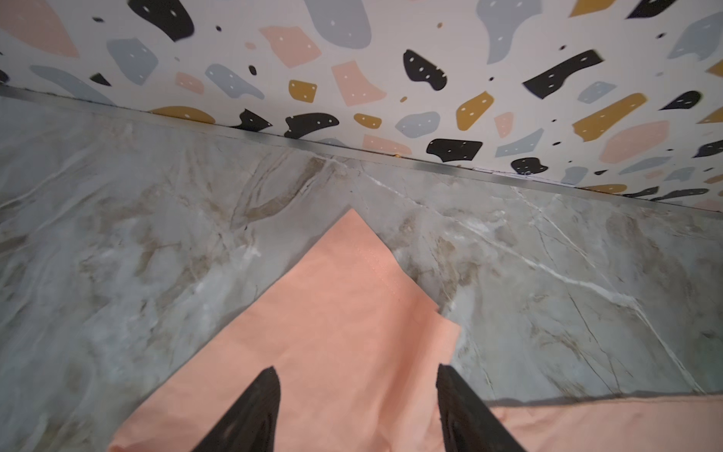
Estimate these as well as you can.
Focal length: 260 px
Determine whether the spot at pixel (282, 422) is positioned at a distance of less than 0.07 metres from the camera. No
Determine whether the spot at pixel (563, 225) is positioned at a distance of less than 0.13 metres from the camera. No
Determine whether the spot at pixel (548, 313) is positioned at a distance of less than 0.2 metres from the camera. No
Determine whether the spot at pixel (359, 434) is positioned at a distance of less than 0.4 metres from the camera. Yes
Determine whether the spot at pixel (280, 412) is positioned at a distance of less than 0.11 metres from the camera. No
